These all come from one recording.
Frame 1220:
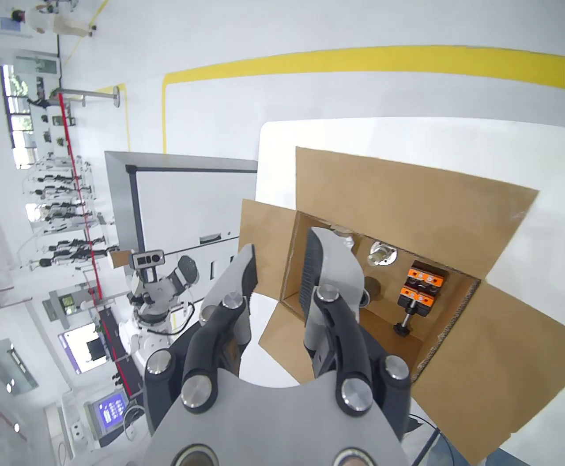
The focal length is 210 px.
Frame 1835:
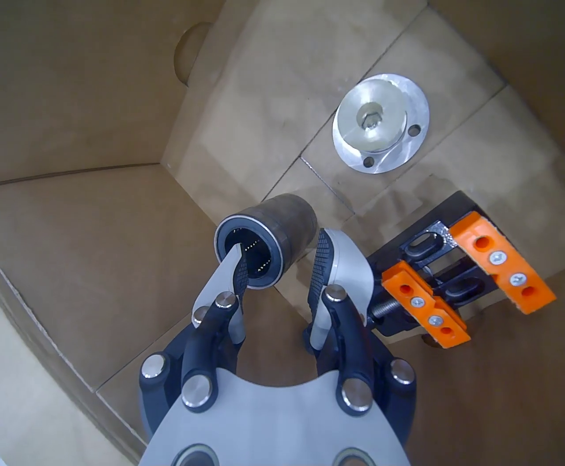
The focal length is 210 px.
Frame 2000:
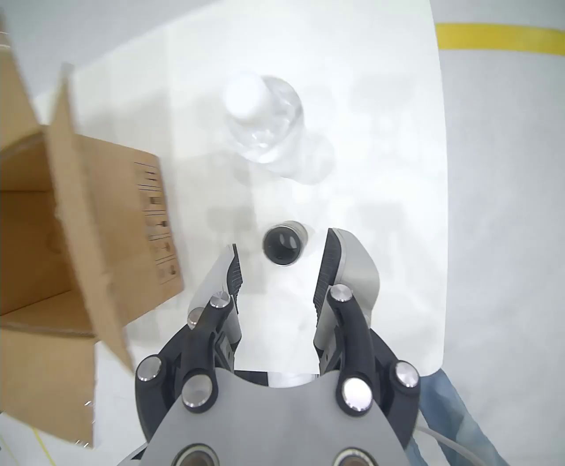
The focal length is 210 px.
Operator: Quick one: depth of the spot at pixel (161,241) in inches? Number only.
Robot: 13.6
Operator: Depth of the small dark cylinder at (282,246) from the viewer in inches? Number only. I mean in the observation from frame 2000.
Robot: 9.7
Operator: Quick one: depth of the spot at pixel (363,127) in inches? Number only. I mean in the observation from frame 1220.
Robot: 17.9
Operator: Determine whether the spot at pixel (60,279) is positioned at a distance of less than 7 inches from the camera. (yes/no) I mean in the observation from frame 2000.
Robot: No
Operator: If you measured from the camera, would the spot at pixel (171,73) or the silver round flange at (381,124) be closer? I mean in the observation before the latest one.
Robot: silver round flange at (381,124)
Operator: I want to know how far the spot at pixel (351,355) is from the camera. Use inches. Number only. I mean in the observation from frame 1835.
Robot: 2.9
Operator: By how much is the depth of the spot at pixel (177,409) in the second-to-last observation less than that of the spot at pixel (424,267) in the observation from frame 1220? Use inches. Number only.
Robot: 13.1
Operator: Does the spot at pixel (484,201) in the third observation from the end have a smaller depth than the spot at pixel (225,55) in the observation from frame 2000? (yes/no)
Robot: Yes
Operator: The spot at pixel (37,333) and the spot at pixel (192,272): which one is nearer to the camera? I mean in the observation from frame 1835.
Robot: spot at pixel (37,333)
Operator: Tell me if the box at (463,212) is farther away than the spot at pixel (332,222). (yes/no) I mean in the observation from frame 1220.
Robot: No
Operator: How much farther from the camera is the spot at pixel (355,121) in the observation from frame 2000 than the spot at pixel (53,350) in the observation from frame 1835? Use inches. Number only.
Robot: 6.7
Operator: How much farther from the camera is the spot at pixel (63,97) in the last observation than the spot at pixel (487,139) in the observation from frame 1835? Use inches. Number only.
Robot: 1.1
